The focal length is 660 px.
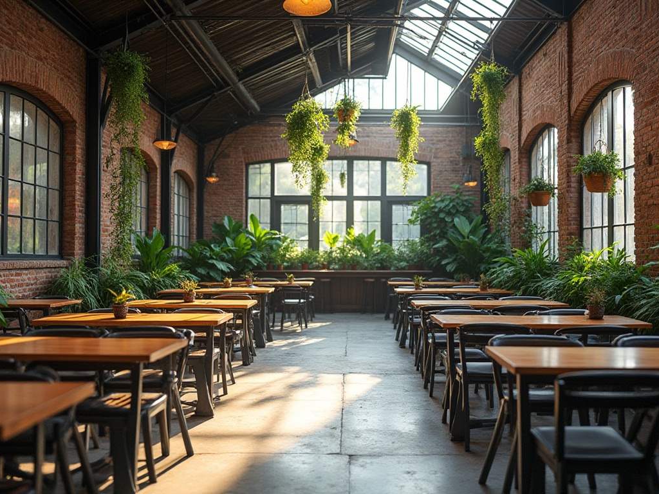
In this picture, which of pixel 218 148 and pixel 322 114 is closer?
pixel 322 114

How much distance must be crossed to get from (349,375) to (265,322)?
2.88 meters

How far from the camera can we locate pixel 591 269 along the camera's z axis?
24.3ft

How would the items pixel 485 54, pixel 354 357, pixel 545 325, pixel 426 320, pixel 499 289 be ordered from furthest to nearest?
1. pixel 485 54
2. pixel 499 289
3. pixel 354 357
4. pixel 426 320
5. pixel 545 325

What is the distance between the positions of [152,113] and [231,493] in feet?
30.1

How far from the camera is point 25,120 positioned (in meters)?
7.63

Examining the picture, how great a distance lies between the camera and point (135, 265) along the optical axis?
10.1 m

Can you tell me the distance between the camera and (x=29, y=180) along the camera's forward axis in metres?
7.72

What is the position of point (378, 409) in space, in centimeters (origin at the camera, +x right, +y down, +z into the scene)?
(40, 132, 533)

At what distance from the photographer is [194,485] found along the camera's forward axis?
358 centimetres

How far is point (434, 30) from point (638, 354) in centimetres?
1083

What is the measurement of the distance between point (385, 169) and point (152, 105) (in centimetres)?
594

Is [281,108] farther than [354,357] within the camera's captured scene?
Yes

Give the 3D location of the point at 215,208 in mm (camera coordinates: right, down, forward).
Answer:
(-2634, -905, 15338)

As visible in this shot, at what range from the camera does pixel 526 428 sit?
3.02 m

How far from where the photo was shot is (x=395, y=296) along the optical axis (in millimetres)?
12238

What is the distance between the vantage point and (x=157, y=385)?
4083mm

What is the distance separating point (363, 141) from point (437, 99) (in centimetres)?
198

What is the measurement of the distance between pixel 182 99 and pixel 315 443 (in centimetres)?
932

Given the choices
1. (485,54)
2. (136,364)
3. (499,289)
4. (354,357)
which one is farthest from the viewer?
(485,54)

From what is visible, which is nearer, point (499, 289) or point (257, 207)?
point (499, 289)

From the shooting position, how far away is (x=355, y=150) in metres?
15.2

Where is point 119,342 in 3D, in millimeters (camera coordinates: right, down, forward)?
(-1211, 551, 3823)
